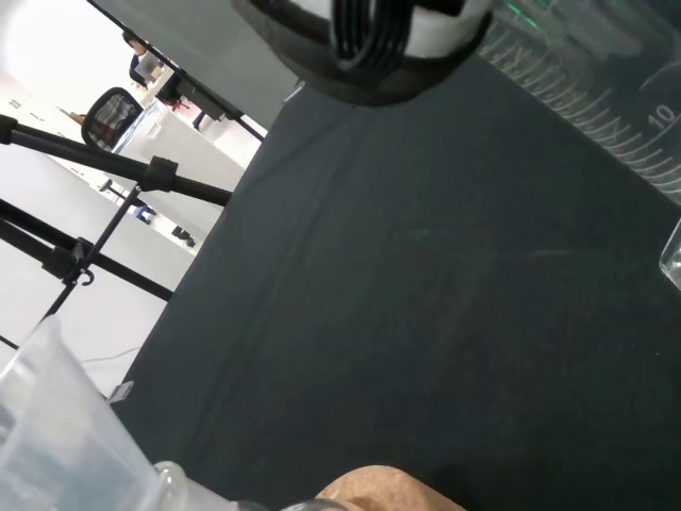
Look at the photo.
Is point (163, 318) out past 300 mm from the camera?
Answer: Yep
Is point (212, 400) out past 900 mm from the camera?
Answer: Nope
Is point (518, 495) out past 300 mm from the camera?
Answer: Nope
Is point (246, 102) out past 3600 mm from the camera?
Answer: Nope
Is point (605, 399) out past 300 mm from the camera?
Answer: Nope
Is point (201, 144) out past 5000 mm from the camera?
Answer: Nope
